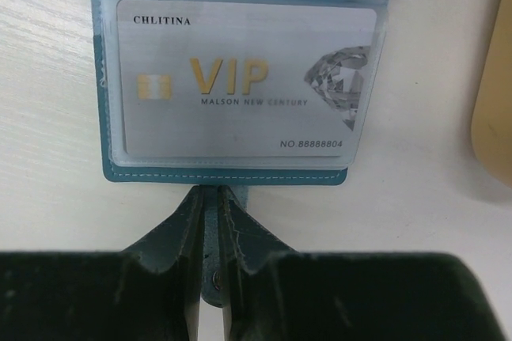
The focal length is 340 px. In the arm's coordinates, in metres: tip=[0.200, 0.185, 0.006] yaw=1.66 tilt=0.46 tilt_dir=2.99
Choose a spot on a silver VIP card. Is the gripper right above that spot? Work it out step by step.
Silver VIP card: pixel (244, 73)
Going straight down, the gripper lands at: (209, 190)
Error right in the picture ≈ 0.011 m
Error up in the picture ≈ 0.054 m
Picture right, in the arm's axes = (cos(yaw), sin(yaw)) = (cos(1.66), sin(1.66)) = (-0.089, 0.996)
Picture up, in the arm's axes = (-sin(yaw), cos(yaw)) = (-0.996, -0.089)
Move = error right · picture right + error up · picture up = 0.011 · (-0.089, 0.996) + 0.054 · (-0.996, -0.089) = (-0.055, 0.006) m
Goal = tip + move = (0.200, 0.185) + (-0.055, 0.006) = (0.145, 0.191) m
Length of the move = √((-0.055)² + 0.006²) = 0.055 m
Lined up (within 0.02 m)? 0.055 ≥ 0.02, so no
